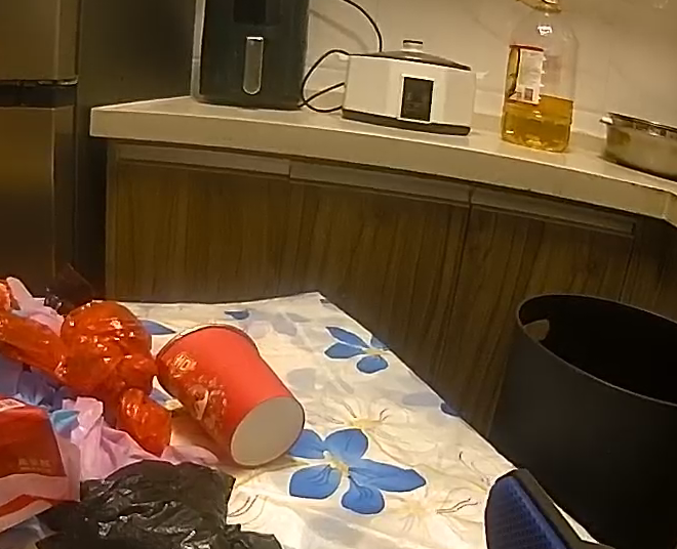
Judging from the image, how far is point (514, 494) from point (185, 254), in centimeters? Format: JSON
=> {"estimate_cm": 101}
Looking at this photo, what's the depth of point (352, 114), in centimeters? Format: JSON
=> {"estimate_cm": 127}
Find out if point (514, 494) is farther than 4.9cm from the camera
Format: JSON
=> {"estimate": true}
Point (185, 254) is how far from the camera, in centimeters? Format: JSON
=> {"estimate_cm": 107}
